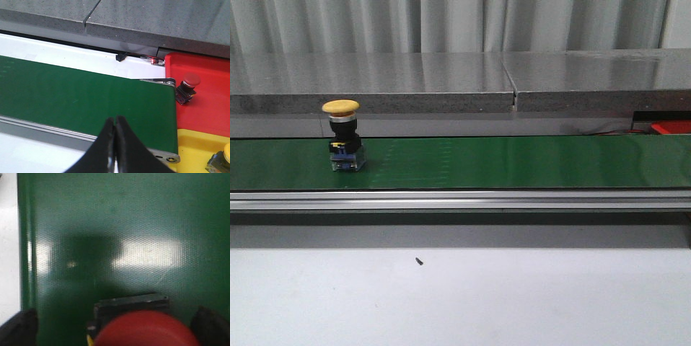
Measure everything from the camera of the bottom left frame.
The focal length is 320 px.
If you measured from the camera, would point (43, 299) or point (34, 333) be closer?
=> Point (34, 333).
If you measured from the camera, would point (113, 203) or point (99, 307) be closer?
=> Point (99, 307).
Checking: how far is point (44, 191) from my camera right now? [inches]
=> 6.8 inches.
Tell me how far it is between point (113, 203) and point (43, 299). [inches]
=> 2.5 inches.
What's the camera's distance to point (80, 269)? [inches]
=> 6.9 inches.
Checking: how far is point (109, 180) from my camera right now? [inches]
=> 6.9 inches.
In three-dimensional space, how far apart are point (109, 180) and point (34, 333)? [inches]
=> 3.7 inches.
